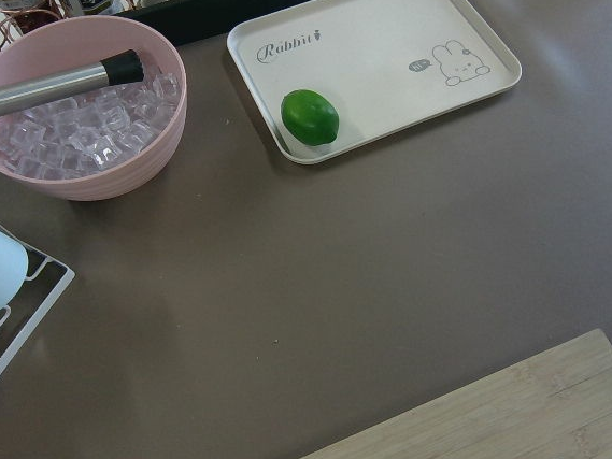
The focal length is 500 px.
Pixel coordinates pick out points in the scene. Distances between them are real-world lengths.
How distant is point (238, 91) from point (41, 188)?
0.24 metres

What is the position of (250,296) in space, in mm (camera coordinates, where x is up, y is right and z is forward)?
(-63, -53, 473)

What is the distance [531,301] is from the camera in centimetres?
46.9

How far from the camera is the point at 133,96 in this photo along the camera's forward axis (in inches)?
19.85

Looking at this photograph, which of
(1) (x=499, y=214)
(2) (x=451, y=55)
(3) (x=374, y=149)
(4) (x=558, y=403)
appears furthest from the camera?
(2) (x=451, y=55)

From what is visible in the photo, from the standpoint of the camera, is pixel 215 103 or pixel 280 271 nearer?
pixel 280 271

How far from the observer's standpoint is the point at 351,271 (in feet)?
1.59

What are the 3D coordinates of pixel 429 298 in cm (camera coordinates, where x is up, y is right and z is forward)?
(-6.5, 11.6, 47.1)

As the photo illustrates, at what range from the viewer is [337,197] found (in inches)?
20.50

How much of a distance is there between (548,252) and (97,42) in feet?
1.65

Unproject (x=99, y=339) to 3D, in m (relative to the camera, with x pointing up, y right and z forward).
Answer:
(-0.100, -0.187, 0.456)

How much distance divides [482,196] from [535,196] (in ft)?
0.18

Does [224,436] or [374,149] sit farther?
[374,149]

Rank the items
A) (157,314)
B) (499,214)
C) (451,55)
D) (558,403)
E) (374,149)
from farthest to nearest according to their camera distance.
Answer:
(451,55) → (374,149) → (499,214) → (157,314) → (558,403)

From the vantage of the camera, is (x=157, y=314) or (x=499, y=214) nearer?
(x=157, y=314)

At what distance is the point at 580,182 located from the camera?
527mm

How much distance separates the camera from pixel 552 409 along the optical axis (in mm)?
416

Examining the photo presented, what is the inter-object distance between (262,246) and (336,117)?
0.16 m

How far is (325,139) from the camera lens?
1.719ft

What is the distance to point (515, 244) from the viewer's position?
495 mm

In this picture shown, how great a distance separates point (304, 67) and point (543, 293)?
36.3cm

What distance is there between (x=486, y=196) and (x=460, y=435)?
0.787 ft

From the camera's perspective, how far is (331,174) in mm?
533
